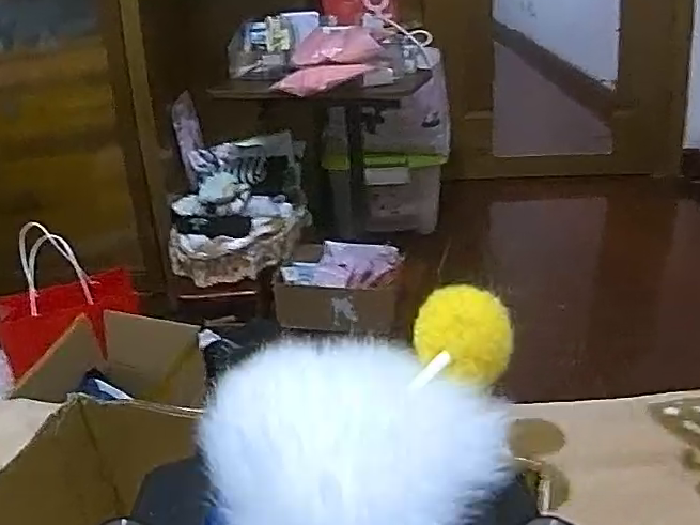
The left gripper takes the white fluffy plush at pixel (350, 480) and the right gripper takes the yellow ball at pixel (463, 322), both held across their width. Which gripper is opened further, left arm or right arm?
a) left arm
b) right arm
a
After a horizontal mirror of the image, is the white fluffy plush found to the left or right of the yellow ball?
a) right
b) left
a
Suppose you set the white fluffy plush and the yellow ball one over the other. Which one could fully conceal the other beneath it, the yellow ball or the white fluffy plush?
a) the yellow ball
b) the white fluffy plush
b
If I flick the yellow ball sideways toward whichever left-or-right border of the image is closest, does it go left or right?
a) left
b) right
b
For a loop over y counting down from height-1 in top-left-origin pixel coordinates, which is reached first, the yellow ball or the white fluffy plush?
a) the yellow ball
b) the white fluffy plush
b
